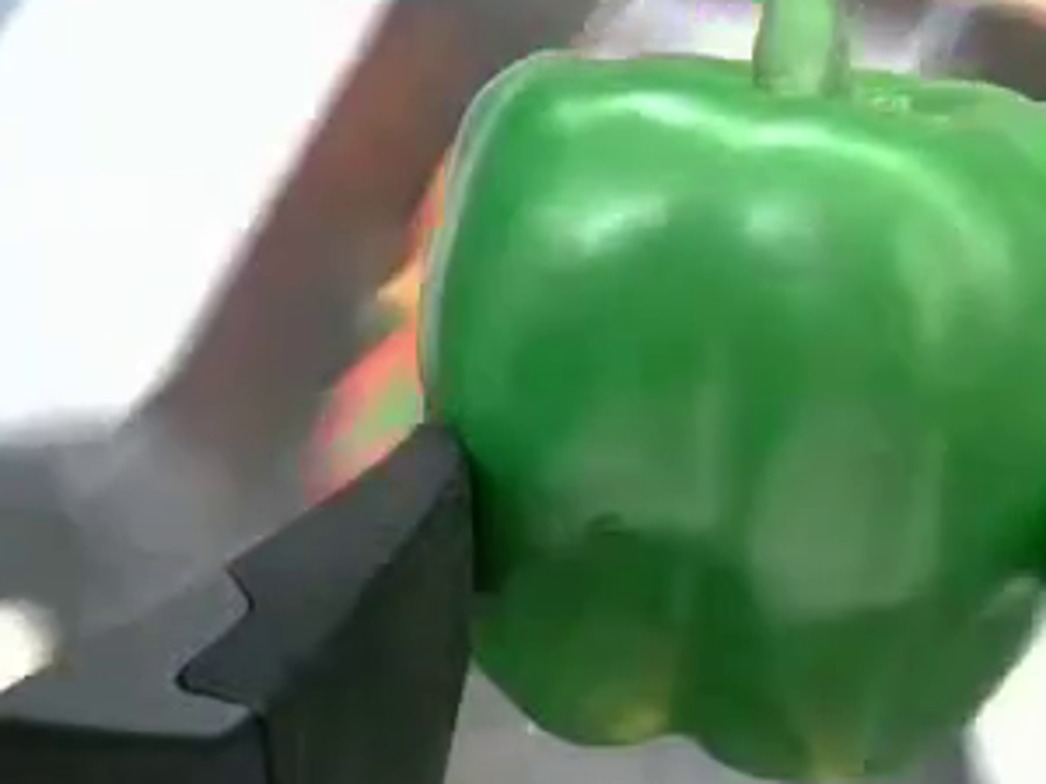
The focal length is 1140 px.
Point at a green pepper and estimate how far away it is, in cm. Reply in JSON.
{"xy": [792, 285], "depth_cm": 9.1}
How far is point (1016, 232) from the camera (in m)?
0.096
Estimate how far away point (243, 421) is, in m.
0.392
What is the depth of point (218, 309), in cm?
40.8
